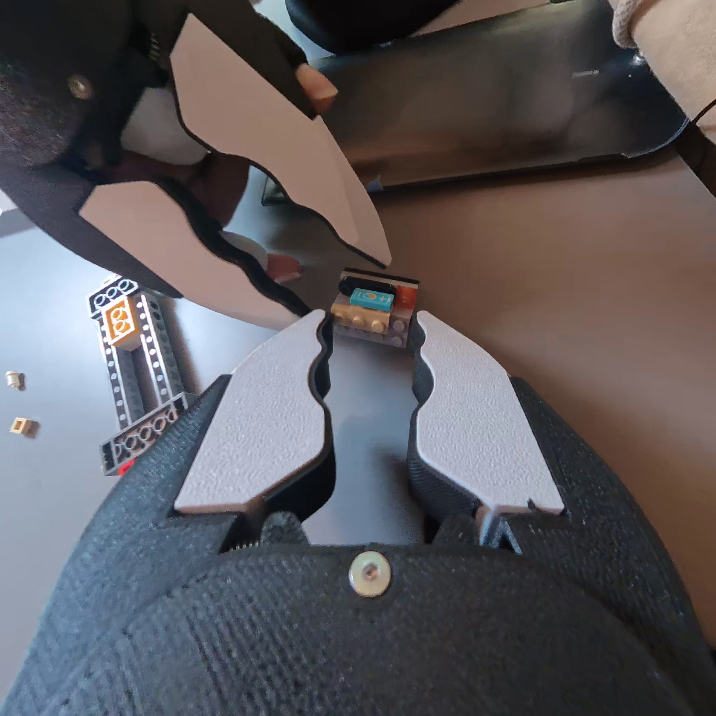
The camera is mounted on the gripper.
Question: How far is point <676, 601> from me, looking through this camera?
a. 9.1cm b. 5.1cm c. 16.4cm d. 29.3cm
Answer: b. 5.1cm

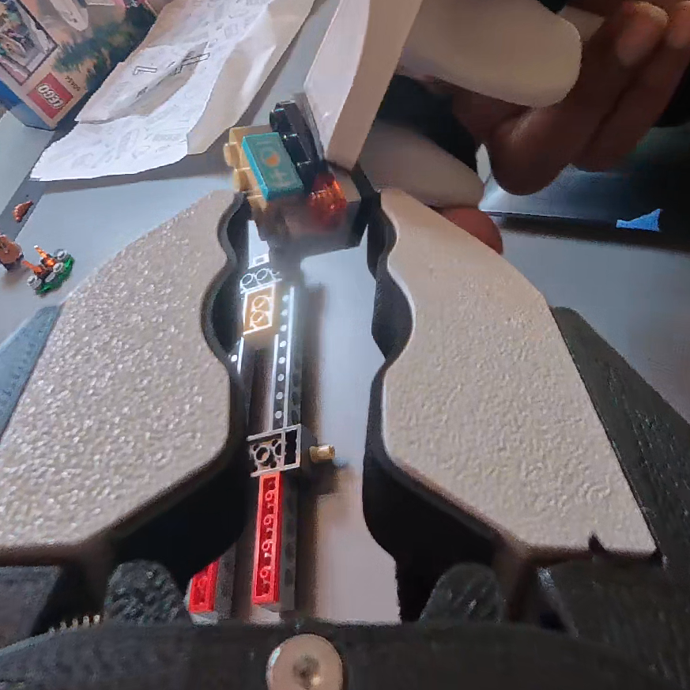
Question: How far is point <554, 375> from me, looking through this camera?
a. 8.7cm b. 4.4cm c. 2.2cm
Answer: a. 8.7cm

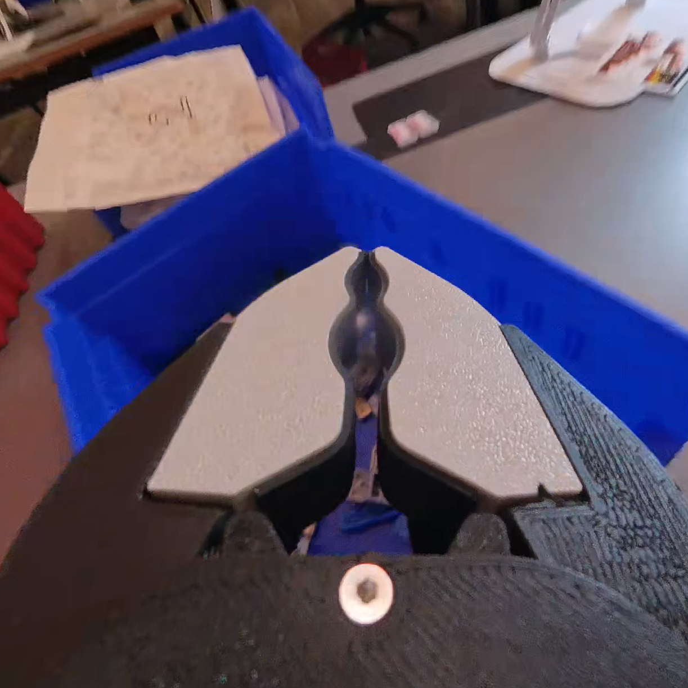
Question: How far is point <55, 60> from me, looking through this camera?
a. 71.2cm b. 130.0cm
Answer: b. 130.0cm

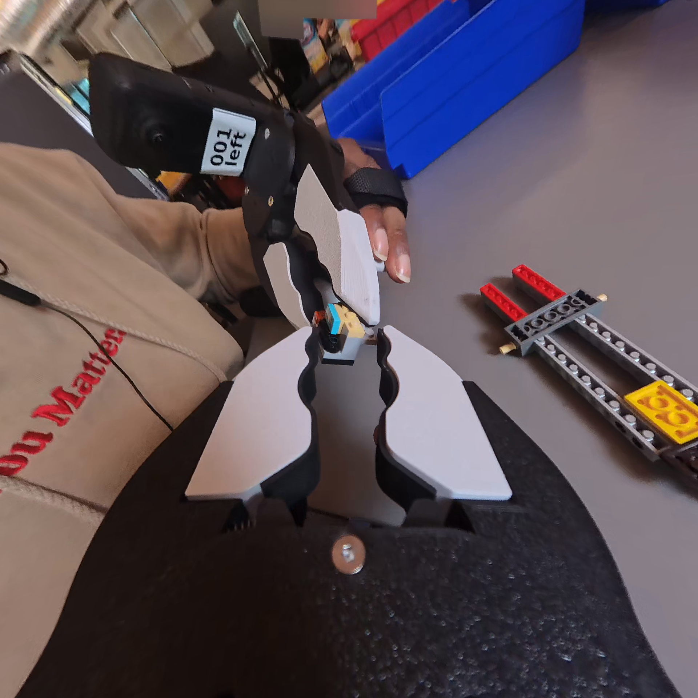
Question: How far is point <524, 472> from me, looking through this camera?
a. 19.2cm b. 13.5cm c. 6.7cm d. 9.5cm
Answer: c. 6.7cm

